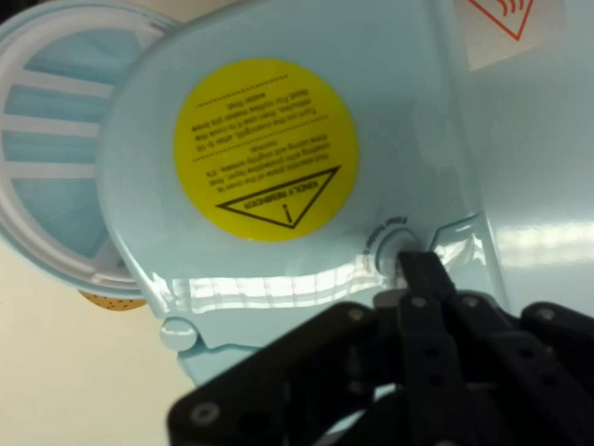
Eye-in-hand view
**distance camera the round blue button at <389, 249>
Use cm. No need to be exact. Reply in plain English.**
Roughly 17 cm from the viewpoint.

